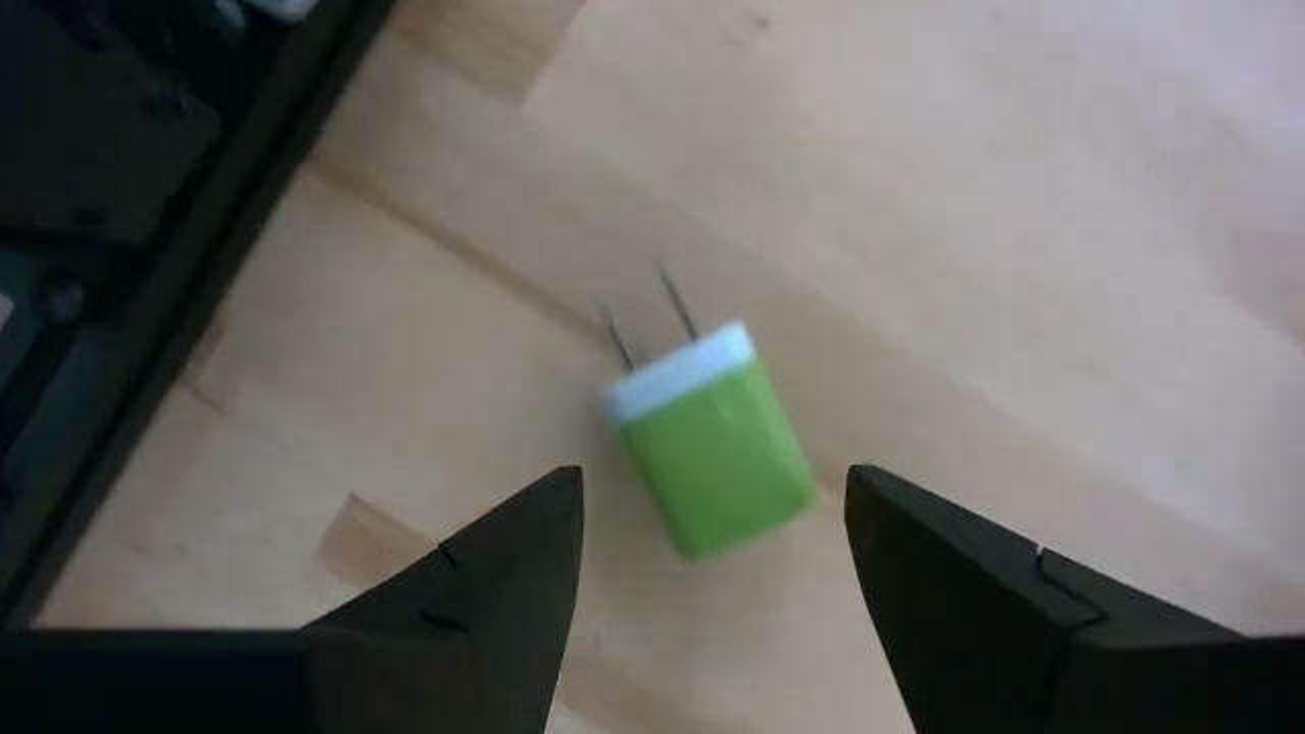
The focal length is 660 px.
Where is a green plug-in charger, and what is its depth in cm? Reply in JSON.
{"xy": [712, 453], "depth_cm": 10.9}
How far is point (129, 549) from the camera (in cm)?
14.1
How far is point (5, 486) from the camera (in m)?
0.123
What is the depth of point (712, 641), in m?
0.140
